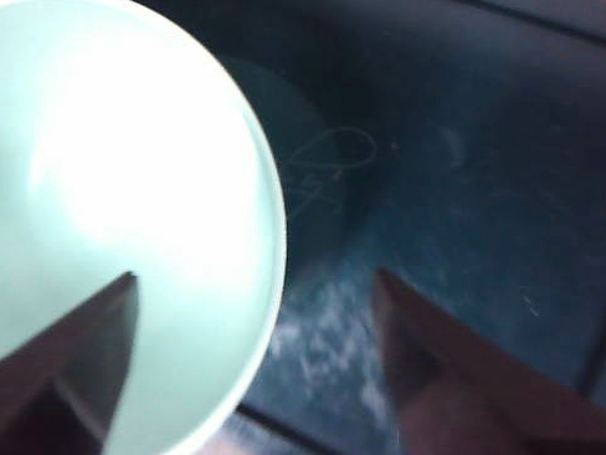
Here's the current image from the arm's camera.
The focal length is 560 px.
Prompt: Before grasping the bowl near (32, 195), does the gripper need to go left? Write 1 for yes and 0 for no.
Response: 1

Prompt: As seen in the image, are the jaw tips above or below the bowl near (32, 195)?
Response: Below.

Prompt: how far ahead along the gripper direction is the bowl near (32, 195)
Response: 6.9 centimeters.

